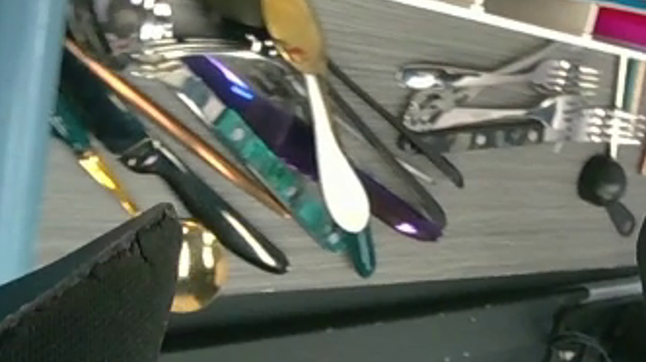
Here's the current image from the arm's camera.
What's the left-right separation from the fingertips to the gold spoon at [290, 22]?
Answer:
6.0 centimeters left
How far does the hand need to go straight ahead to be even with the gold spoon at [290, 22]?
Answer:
18.0 centimeters
